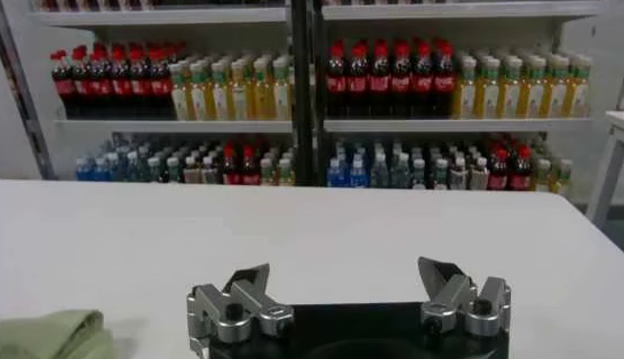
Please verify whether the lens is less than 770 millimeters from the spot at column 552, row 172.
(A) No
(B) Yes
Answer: A
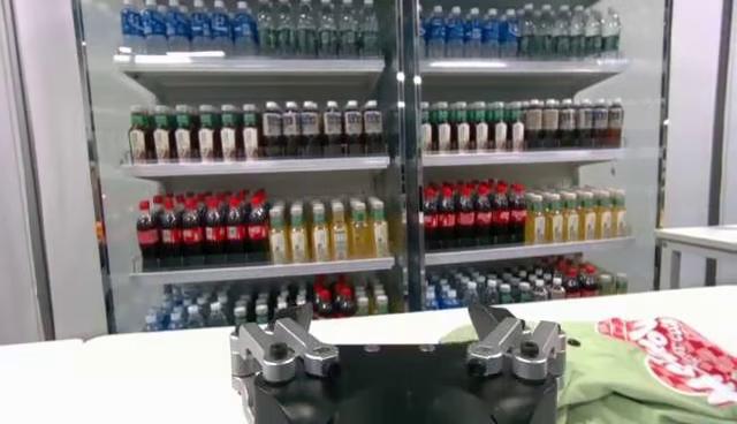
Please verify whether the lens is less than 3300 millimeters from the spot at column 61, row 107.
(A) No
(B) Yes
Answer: B
